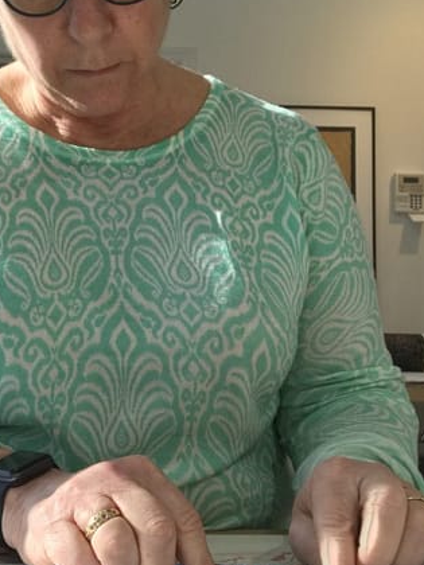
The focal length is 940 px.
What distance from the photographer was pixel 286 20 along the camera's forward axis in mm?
3940

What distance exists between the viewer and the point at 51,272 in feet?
2.96

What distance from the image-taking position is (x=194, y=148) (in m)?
0.99

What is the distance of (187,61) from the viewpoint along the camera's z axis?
154 inches

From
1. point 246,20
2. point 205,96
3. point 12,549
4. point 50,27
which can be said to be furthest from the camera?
point 246,20

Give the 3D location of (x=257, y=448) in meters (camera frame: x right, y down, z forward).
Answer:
(0.05, 0.17, 0.96)

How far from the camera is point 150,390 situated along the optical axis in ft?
2.92

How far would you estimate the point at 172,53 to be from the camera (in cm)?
390

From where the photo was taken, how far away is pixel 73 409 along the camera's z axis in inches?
34.4

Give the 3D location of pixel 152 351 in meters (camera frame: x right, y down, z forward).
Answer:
(-0.06, 0.07, 0.89)

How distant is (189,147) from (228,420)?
29 cm

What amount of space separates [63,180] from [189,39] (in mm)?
3093

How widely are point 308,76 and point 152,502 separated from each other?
350 centimetres

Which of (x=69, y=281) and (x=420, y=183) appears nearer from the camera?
(x=69, y=281)

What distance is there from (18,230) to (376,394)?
0.38m

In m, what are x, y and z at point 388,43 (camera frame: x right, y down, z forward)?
(0.74, -1.01, 3.99)

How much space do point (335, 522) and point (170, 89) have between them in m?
0.54

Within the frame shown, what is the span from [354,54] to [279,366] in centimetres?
326

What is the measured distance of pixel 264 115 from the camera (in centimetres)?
104

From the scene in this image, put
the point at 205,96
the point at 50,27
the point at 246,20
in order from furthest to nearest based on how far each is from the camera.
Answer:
the point at 246,20
the point at 205,96
the point at 50,27

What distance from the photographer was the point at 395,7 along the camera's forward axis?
400 centimetres

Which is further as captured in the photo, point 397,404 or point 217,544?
point 397,404
